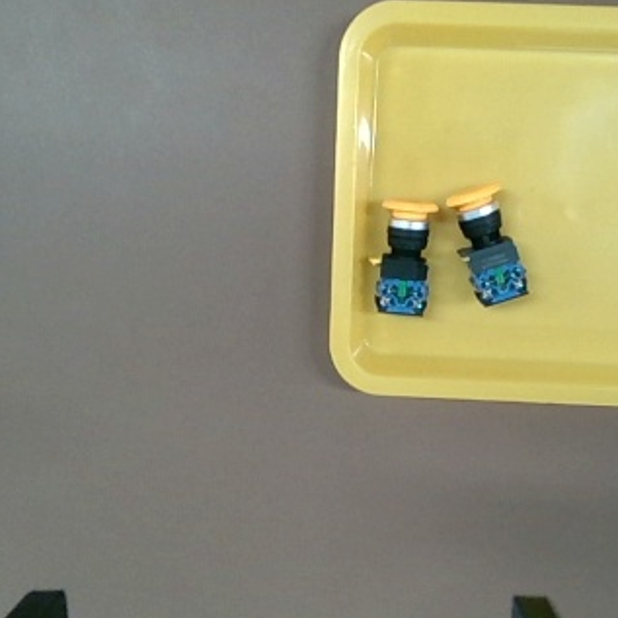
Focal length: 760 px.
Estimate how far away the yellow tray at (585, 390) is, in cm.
51.2
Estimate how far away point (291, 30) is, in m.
0.522
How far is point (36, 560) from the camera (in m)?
0.606
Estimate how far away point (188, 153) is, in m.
0.541
